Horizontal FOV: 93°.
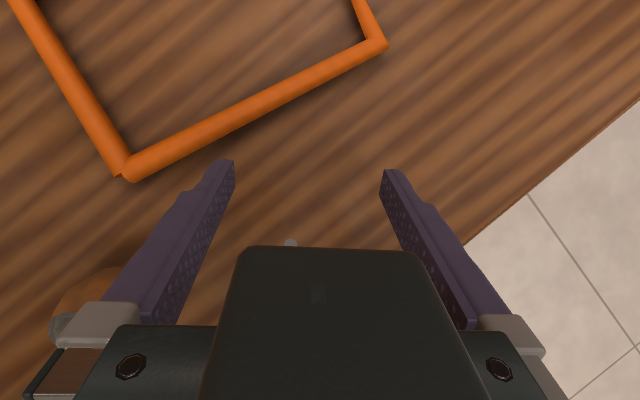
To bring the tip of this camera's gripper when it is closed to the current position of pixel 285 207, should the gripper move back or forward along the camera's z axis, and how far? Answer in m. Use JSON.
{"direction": "forward", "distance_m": 0.044}

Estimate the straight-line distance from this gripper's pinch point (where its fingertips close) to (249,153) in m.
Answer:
0.059

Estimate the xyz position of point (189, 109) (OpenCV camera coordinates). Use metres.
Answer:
(-0.086, -0.059, 0.198)

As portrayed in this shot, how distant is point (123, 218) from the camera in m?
0.204

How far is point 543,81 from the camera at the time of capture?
0.216 metres

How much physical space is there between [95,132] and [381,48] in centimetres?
18.2

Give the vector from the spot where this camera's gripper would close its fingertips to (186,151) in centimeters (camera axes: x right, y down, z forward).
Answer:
(-7.8, -1.8, 2.1)

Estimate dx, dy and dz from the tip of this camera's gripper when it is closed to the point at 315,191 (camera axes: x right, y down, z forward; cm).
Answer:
(0.3, 0.6, 4.5)

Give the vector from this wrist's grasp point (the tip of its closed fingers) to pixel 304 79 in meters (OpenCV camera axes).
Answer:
(-0.004, -0.062, 0.019)

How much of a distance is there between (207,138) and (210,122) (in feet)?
0.033

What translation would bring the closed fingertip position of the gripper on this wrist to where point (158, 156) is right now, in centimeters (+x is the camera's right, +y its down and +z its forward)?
(-9.3, -1.4, 1.8)

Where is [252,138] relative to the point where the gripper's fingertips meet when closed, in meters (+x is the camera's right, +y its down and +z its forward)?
(-0.040, -0.029, 0.036)

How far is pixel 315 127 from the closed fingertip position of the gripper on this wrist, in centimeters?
5.4

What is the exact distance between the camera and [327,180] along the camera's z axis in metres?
0.212

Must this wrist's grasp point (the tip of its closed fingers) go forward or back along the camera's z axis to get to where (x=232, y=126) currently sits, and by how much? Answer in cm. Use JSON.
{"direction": "forward", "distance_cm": 2.1}

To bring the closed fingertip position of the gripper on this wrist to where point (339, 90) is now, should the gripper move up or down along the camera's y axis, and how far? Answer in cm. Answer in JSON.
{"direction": "up", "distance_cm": 6.2}

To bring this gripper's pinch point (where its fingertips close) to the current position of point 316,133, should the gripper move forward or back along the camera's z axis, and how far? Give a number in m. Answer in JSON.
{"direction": "forward", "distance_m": 0.039}

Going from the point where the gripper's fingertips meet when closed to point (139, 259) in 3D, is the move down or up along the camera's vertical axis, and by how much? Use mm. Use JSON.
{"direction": "down", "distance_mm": 30}

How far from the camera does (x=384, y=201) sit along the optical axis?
0.162 meters
